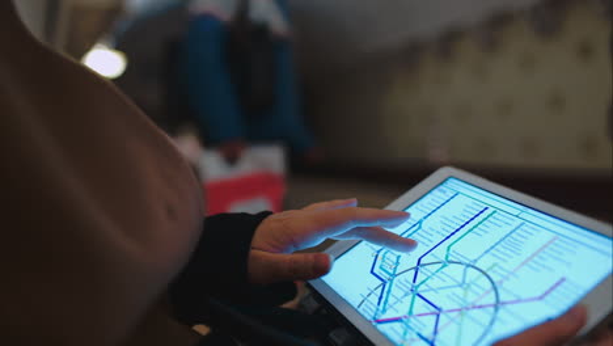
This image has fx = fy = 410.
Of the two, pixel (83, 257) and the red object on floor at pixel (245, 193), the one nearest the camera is pixel (83, 257).
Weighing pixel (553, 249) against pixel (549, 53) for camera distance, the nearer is pixel (553, 249).
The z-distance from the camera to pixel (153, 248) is 41.5 cm.
